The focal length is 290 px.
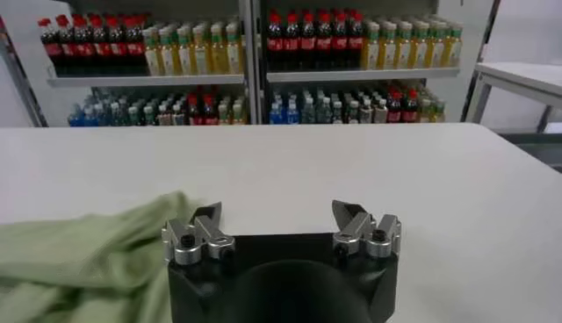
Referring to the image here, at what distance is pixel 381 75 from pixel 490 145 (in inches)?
34.13

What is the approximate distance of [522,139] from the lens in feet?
6.98

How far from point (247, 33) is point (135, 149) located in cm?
81.8

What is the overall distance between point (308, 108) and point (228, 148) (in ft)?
3.00

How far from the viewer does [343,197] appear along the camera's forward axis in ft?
1.21

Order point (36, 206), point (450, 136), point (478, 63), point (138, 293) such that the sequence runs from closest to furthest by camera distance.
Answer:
1. point (138, 293)
2. point (36, 206)
3. point (450, 136)
4. point (478, 63)

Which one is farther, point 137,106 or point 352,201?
point 137,106

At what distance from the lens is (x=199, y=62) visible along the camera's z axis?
126.8 cm

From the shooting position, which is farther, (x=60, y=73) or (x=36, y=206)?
(x=60, y=73)

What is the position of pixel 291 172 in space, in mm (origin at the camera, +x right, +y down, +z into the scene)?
(11, 11, 422)

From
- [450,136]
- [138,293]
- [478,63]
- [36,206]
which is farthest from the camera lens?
[478,63]

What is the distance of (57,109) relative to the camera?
142.4 cm

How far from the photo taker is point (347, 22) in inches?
48.49

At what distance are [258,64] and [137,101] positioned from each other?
0.70m

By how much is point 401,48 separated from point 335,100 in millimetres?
359

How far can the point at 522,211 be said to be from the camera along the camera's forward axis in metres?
0.34

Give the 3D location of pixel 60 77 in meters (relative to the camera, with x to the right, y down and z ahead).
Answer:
(-0.986, -0.383, 1.269)

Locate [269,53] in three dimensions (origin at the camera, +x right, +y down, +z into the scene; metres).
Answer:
(-0.066, -0.480, 1.260)

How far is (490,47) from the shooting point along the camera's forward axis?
6.061 feet

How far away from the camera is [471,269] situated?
268 millimetres

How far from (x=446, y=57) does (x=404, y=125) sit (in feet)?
3.13

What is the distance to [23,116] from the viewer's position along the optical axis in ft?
6.56

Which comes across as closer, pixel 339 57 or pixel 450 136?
pixel 450 136
